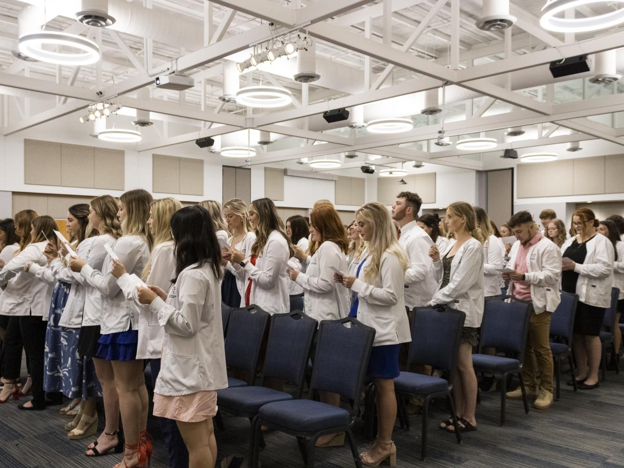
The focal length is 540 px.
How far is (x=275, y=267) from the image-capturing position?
3.94 meters

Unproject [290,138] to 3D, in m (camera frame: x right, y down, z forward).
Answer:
(-0.59, -2.61, 14.76)

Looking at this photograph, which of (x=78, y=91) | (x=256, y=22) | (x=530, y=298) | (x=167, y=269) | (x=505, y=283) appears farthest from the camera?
(x=256, y=22)

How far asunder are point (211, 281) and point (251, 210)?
1814 mm

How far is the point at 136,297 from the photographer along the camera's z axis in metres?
2.49

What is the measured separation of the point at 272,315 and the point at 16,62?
312 inches

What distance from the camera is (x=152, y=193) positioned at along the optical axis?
1256 cm

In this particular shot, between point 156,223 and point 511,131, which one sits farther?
point 511,131

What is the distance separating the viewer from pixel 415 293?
446 cm

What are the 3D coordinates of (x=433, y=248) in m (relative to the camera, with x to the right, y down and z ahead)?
(0.92, 0.11, 4.14)

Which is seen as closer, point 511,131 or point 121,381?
point 121,381

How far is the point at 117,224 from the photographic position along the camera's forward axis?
11.4 feet

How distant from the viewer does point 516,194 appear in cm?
1410

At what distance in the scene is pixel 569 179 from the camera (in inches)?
517

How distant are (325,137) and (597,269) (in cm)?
650

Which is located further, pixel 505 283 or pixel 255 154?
pixel 255 154

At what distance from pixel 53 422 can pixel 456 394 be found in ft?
10.1

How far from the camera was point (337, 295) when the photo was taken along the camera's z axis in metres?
3.72

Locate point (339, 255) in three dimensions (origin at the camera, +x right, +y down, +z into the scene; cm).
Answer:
(18, 14, 359)

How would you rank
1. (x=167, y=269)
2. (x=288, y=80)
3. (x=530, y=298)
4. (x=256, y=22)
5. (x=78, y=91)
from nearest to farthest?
(x=167, y=269) < (x=530, y=298) < (x=78, y=91) < (x=256, y=22) < (x=288, y=80)

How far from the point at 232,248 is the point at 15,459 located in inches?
77.8

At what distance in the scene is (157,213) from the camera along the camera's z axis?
291 centimetres

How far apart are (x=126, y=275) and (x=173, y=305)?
37 cm
